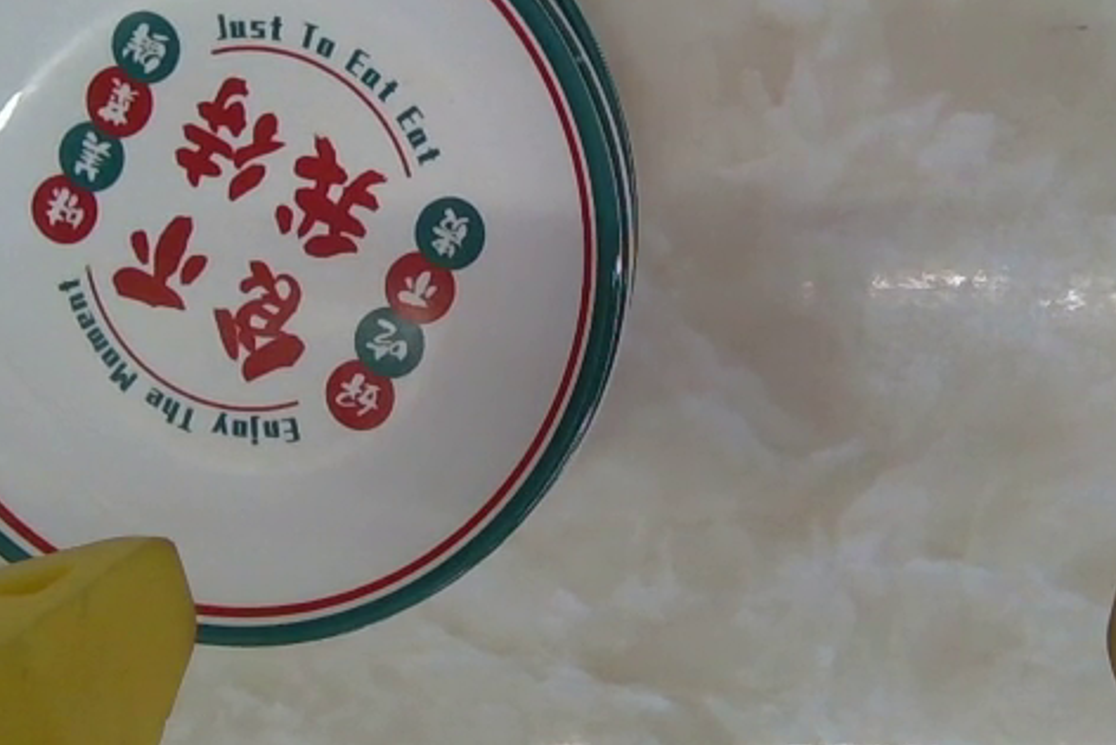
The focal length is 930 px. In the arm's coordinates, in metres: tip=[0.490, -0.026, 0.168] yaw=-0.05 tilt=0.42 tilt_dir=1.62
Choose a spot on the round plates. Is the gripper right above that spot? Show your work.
Round plates: pixel (232, 218)
Going straight down, the gripper lands at: (674, 359)
Gap right in the picture ≈ -0.105 m
Gap up in the picture ≈ 0.037 m
Picture right, in the arm's axes = (cos(yaw), sin(yaw)) = (cos(-0.05), sin(-0.05)) = (0.999, -0.050)
Picture up, in the arm's axes = (-sin(yaw), cos(yaw)) = (0.050, 0.999)
Move = gap right × picture right + gap up × picture up = -0.105 × (0.999, -0.050) + 0.037 × (0.050, 0.999) = (-0.103, 0.042) m
Goal = tip + move = (0.490, -0.026) + (-0.103, 0.042) = (0.387, 0.016) m
Length of the move = √((-0.103)² + 0.042²) = 0.111 m
Lined up (within 0.02 m)? 0.111 ≥ 0.02, so no
